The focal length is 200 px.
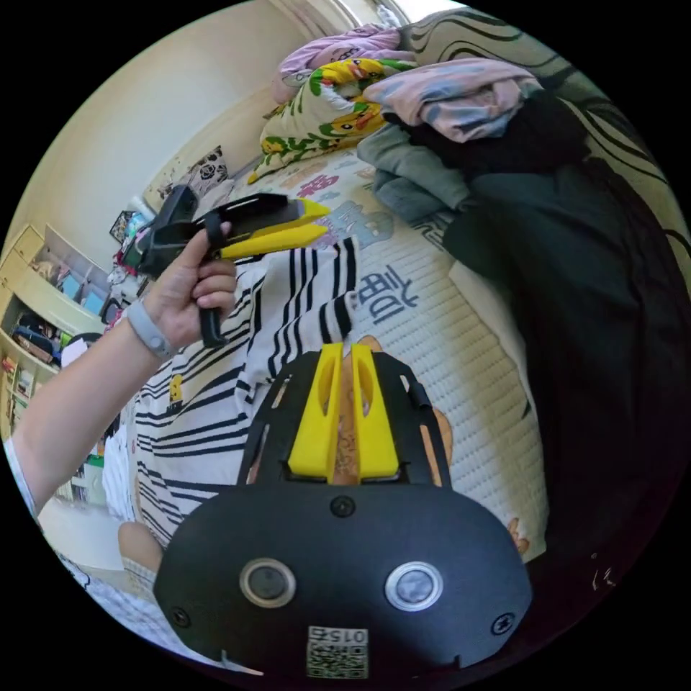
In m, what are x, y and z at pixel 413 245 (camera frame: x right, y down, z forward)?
(0.098, -0.153, 0.264)

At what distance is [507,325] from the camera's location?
0.162 meters

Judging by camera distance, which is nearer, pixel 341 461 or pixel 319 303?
pixel 341 461

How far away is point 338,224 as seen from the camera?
0.342 metres

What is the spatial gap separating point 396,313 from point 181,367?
1.573 feet

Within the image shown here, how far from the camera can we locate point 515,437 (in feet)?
0.454

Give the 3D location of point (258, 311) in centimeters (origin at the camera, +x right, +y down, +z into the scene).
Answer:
(-14.7, -6.5, 31.5)

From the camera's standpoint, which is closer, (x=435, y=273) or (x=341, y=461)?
(x=341, y=461)

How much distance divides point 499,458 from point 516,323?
128mm

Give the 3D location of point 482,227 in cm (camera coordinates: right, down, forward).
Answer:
(13.1, -11.9, 14.7)

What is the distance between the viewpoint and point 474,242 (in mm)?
169

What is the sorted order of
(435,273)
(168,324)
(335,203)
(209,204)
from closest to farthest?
(168,324)
(435,273)
(335,203)
(209,204)

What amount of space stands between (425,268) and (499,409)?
0.624 ft

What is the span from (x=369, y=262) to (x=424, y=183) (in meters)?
0.149

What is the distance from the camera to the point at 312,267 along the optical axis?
1.002ft

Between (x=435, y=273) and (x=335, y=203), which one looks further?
(x=335, y=203)

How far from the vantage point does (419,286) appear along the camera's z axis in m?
0.235

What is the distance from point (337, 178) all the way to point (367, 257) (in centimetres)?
39.2

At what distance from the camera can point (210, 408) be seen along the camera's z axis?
11.52 inches

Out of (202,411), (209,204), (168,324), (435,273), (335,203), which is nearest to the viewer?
(168,324)

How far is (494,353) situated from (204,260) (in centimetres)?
32.2

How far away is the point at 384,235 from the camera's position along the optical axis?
0.291 m

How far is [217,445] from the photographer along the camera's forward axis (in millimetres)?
261
